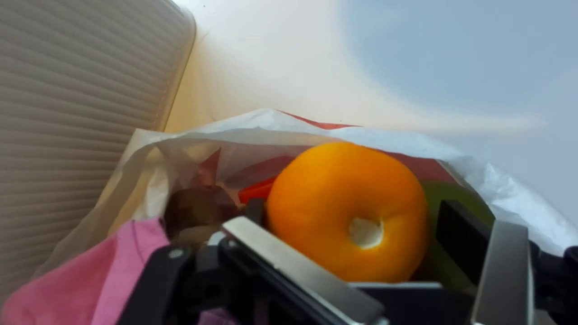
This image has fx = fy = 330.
Is the spot at (x=384, y=76) nearer to the camera than the orange @ (x=334, y=194), or the other way round? Answer: orange @ (x=334, y=194)
How far is the spot at (x=153, y=133) from where the picture was taken? [inches] Number only. Answer: 7.0
What's the distance to the spot at (x=151, y=127) from the camera position? [inches] Number only. Answer: 9.8
how far apart the spot at (x=270, y=165) and the orange @ (x=334, y=194)
[inches] Number only. Answer: 3.9
If you stretched a string from the spot at (x=384, y=76) straight to the spot at (x=209, y=95), how long would it be? [inches] Number only. Answer: 5.2
I need to know: is the spot at (x=209, y=95) over 20 inches from the camera? Answer: No
